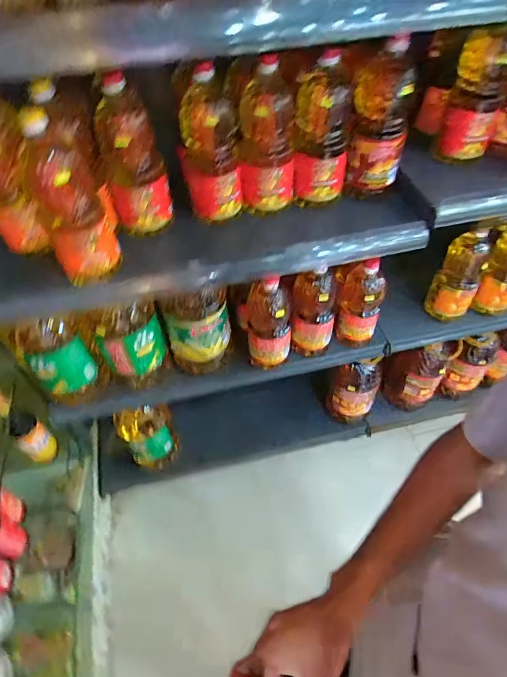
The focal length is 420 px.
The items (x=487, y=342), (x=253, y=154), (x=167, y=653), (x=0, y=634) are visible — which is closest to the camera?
(x=253, y=154)

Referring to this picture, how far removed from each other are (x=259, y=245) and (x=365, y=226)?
240mm

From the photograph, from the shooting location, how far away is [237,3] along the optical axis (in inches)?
18.80

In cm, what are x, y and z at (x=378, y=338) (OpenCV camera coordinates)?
(33.5, -0.1, 111.7)

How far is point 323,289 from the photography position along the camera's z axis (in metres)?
0.940

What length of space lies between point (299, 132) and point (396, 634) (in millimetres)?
746

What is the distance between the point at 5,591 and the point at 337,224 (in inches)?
42.81

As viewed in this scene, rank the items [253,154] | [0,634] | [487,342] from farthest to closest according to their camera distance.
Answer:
[487,342]
[0,634]
[253,154]

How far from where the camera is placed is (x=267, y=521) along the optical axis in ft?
5.087

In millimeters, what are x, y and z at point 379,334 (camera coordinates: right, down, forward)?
(336, -11, 1113)

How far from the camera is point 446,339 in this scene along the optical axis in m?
1.156

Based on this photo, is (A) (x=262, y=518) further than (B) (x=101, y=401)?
Yes

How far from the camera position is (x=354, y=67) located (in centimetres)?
69.9

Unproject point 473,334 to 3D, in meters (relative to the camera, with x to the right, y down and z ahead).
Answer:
(0.612, -0.010, 1.163)

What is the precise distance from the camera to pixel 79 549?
46.70 inches

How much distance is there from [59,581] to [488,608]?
43.09 inches

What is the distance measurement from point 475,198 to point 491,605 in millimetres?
724

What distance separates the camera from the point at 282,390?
128.8 cm

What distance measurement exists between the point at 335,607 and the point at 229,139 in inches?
27.65

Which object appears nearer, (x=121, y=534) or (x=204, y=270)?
(x=204, y=270)

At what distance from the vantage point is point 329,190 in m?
0.849

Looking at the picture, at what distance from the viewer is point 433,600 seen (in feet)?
1.282

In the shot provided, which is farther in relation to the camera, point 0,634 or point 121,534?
point 121,534
